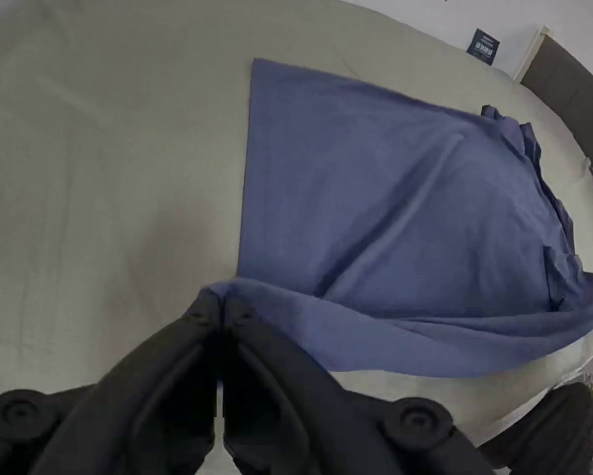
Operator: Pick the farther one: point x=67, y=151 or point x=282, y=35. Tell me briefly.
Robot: Point x=282, y=35, I'd say.
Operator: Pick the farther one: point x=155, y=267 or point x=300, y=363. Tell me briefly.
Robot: Point x=155, y=267, I'd say.
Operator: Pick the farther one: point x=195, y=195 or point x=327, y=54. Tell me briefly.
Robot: Point x=327, y=54, I'd say.
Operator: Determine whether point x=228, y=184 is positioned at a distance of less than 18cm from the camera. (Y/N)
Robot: N
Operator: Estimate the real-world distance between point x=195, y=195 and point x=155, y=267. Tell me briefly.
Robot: Just about 7.2cm.
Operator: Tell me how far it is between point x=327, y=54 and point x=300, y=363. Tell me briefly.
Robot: 51.1cm or so.
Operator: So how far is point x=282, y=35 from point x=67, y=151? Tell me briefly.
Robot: About 43.6cm.
